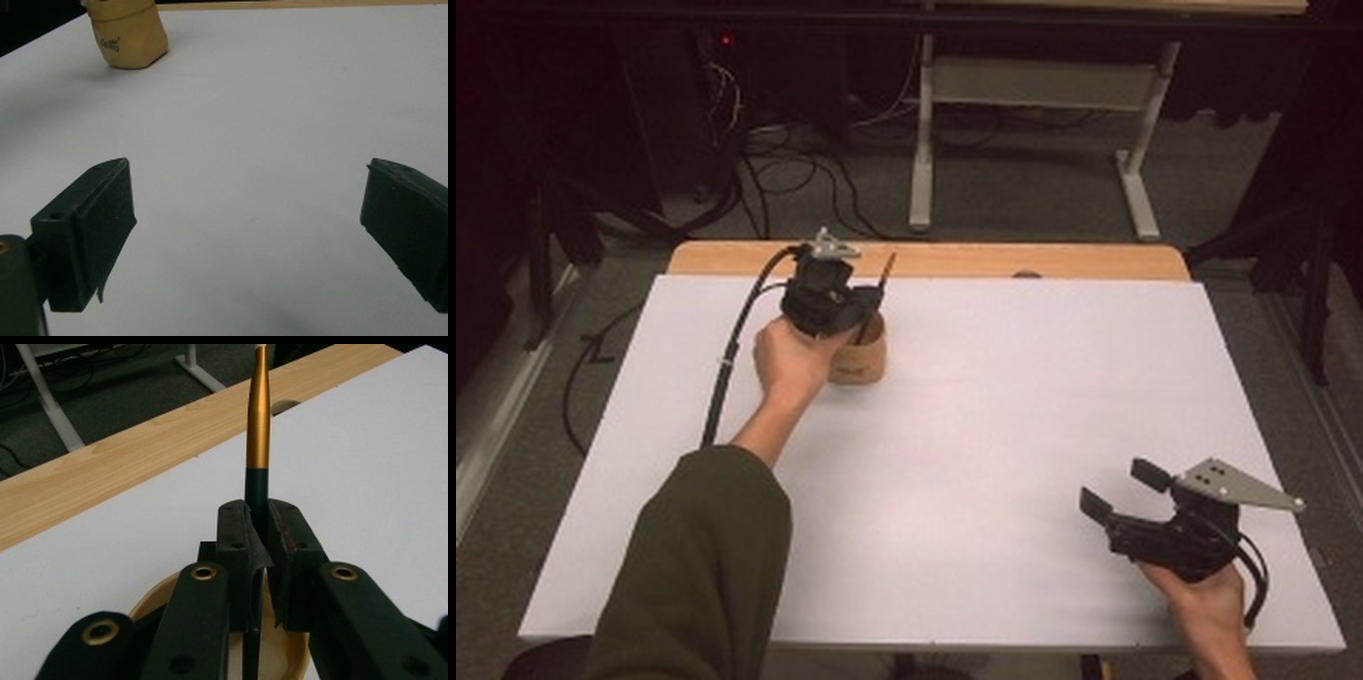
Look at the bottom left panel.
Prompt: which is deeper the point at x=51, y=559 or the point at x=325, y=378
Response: The point at x=325, y=378.

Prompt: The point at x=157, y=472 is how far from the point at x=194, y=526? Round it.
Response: 9 centimetres.

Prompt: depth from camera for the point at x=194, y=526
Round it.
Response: 24 centimetres.

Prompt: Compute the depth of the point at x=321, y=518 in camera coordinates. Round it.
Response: 25 centimetres.

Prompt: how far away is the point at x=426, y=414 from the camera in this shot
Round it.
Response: 33 centimetres.

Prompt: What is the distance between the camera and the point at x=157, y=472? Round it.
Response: 30 centimetres.

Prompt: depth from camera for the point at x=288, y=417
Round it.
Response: 33 centimetres.

